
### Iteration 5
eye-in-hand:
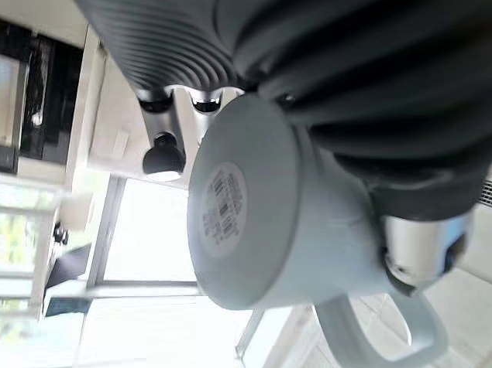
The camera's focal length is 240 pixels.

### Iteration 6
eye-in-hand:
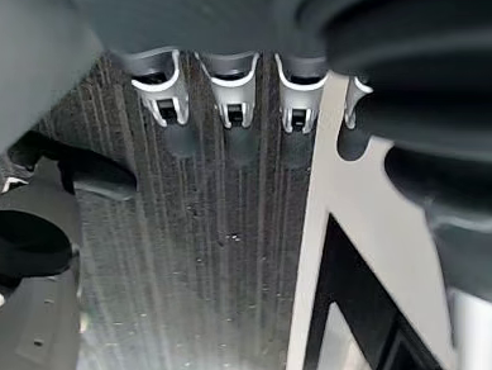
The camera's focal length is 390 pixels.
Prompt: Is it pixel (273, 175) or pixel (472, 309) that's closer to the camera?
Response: pixel (472, 309)

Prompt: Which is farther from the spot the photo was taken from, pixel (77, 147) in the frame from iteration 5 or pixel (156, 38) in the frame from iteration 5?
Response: pixel (77, 147) in the frame from iteration 5

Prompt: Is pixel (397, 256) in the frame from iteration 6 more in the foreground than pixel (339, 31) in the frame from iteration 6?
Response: No

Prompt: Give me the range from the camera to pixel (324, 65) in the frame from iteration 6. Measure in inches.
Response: 5.0

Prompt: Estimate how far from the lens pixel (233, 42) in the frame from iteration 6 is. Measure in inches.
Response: 3.5

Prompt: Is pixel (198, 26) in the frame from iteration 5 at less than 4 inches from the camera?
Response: Yes

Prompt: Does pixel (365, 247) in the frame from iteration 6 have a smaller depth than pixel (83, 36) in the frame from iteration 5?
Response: Yes

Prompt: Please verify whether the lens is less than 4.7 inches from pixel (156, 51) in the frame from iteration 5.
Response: Yes

